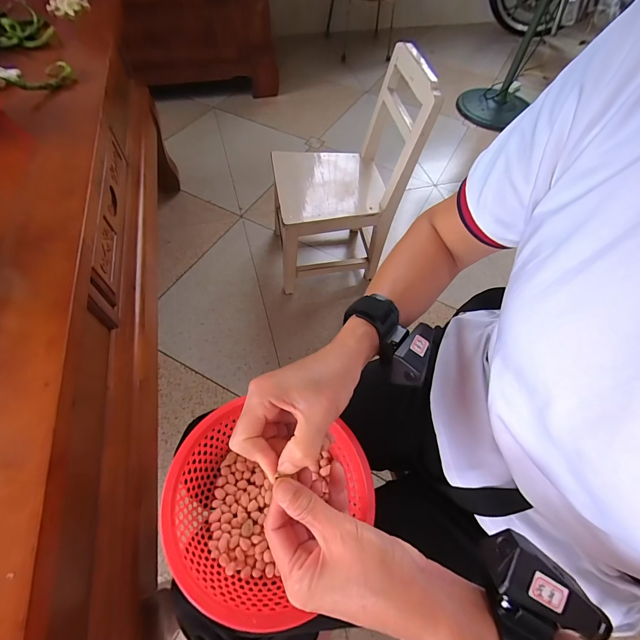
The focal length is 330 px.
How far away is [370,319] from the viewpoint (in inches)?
12.11

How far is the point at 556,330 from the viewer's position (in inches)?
8.51

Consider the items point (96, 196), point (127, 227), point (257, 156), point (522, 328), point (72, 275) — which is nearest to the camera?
point (522, 328)

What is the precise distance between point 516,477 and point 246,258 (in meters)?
0.999

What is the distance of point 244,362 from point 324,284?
362 millimetres

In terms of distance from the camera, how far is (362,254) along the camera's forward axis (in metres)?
1.193

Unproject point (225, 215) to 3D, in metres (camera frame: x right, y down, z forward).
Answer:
(-0.349, -0.387, 1.236)

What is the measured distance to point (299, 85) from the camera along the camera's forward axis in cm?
184.1

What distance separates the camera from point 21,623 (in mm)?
230

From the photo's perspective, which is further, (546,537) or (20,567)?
(546,537)

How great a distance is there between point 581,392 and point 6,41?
3.540ft

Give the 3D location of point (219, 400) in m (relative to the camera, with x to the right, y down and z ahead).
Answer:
(-0.261, 0.210, 0.865)

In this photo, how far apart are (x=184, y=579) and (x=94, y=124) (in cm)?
62.4

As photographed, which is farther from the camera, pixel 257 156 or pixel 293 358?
pixel 257 156

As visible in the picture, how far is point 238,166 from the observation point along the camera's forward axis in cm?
141.6

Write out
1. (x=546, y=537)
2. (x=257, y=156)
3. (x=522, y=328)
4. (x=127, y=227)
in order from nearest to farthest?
(x=522, y=328), (x=546, y=537), (x=127, y=227), (x=257, y=156)

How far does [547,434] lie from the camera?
0.234m

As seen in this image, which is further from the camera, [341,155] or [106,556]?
[341,155]

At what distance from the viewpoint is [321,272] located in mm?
1038

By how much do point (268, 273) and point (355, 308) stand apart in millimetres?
815

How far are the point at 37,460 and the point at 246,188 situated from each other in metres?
1.363

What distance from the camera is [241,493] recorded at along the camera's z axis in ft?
1.115

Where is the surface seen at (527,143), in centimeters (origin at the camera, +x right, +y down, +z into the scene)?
(15.5, -13.2, 24.9)
